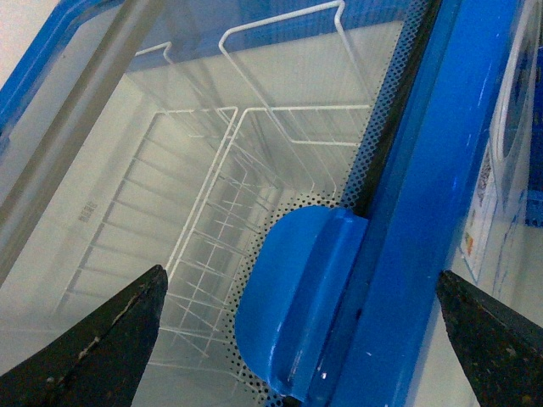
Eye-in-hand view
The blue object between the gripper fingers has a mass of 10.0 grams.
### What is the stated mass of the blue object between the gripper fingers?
The stated mass of the blue object is 10.0 grams.

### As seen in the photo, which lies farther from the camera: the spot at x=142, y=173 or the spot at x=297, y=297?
spot at x=142, y=173

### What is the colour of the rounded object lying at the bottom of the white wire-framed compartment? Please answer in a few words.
Blue.

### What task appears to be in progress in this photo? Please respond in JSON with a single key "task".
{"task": "reaching into a wire-divided compartment, apparently to pick up or place an item"}

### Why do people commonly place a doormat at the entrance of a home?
People place a doormat at the entrance so that dirt and moisture can be wiped from shoes before entering.

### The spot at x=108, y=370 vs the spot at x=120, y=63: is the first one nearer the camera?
yep

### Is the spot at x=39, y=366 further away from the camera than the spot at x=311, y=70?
nope

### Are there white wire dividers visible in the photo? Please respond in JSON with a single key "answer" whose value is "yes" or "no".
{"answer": "yes"}

